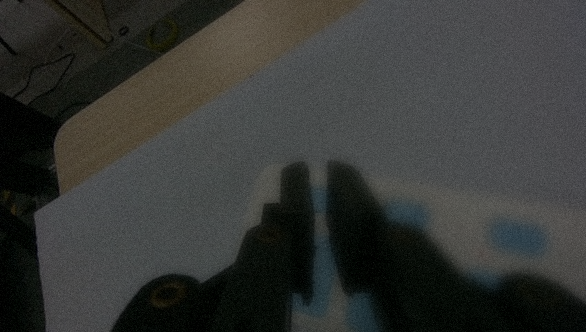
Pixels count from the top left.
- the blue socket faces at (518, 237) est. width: 1.2 centimeters.
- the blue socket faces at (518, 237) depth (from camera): 11.6 centimeters.
